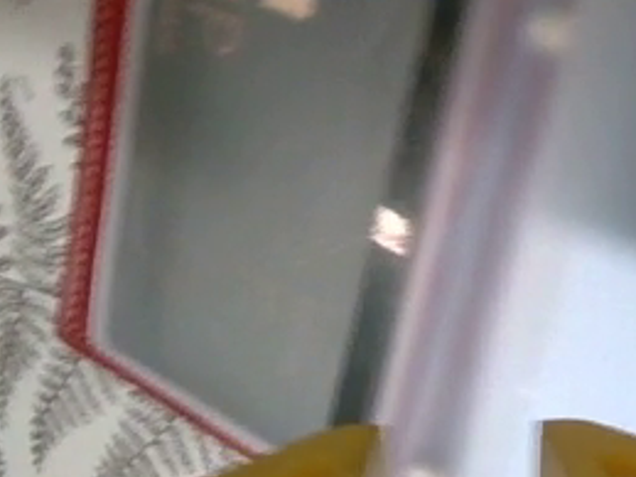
Tell me the distance from the viewpoint to the point at <84, 173>. Answer in centimeters. Format: JSON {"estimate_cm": 17.6}
From where this photo was taken, how far away is the point at <521, 180> (centimeters)? Format: JSON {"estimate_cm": 12.6}
please estimate depth for the point at <541, 256>
Answer in centimeters. Format: JSON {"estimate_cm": 12.8}
Give me the range from the camera to the point at <381, 279>. Answer in centimeters. Format: JSON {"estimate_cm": 14.2}
Distance to the point at <340, 411> exceeds distance to the point at <541, 60> by how much (centimeters)? Format: JSON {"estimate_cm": 3.4}
Depth of the point at <276, 25> from the viewer (centimeters)? Format: JSON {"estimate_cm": 13.9}
